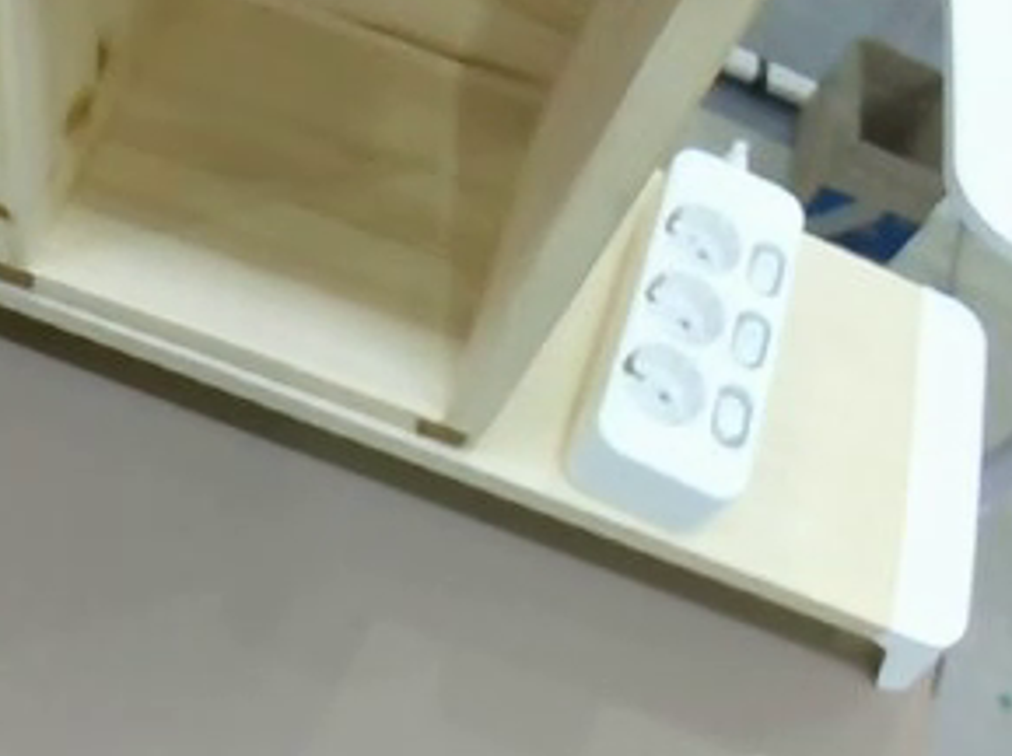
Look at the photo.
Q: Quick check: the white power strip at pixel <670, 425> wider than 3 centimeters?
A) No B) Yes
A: B
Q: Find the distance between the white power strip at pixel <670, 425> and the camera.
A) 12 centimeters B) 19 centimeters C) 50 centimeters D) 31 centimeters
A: C
